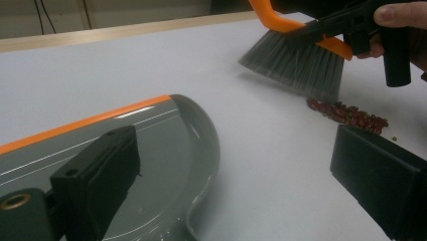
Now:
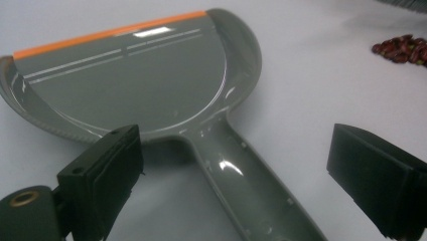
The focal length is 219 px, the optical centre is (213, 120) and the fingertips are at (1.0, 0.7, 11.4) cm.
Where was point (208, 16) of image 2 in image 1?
[172, 100]
